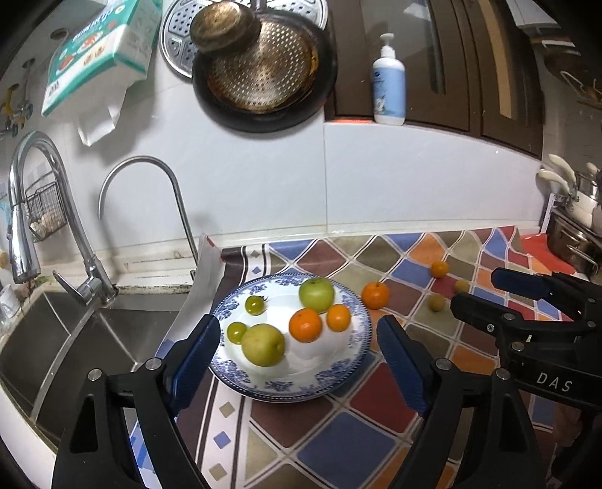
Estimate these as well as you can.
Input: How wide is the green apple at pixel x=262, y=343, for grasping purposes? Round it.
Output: That'd be about 5 centimeters.
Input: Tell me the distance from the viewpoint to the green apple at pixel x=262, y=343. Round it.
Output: Approximately 23 centimeters.
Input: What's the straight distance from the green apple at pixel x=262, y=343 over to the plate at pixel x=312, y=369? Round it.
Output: I get 6 centimeters.
